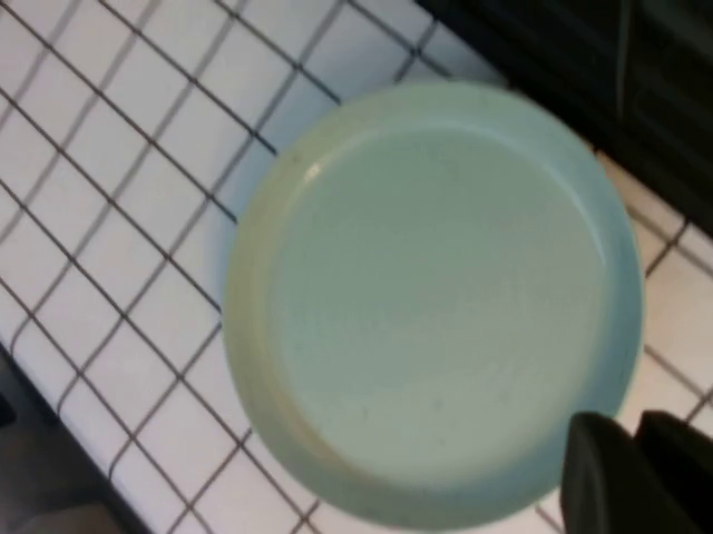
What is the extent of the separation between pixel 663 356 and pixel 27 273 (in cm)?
41.8

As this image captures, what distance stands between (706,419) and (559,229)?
4.72 inches

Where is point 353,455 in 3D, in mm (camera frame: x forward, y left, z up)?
(388, -4, -105)

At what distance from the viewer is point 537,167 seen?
1.201ft

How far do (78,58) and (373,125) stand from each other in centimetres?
23.8

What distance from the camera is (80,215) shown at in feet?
1.558

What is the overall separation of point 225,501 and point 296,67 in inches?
10.99

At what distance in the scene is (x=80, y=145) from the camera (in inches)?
18.83

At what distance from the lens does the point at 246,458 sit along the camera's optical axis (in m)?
0.431

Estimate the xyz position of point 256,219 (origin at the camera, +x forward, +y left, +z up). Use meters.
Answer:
(0.400, 0.054, 0.033)

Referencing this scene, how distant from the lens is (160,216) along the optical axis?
1.486 ft

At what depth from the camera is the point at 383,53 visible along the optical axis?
408mm

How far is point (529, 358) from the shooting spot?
36.2 cm

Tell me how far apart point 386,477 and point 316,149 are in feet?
0.633

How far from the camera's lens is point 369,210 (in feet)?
1.303

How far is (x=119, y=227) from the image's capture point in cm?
46.4

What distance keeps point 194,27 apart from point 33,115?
141 millimetres

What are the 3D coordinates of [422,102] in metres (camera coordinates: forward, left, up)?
(0.376, -0.042, 0.096)
